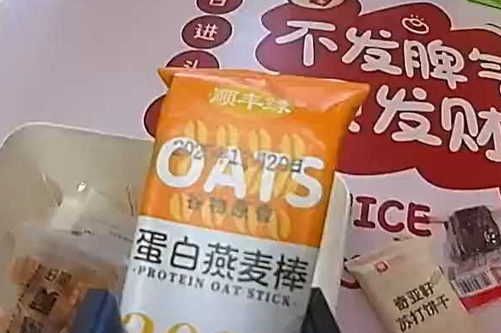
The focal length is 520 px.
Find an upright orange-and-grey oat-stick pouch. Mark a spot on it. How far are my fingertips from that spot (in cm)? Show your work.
Where the fingertips would meet: at (207, 310), depth ≈ 12.9 cm
Upright orange-and-grey oat-stick pouch: at (227, 288), depth ≈ 10.9 cm
Ahead = object depth - fingertip depth = 10.9 - 12.9 = -2.0 cm
Right of the fingertips ≈ 0.4 cm
Down from the fingertips ≈ -1.1 cm
Distance = √(ahead² + right² + down²) = √((-2.0)² + 0.4² + (-1.1)²) = 2.3 cm
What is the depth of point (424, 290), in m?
0.346
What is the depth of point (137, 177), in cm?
38.2
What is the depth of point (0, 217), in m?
0.361
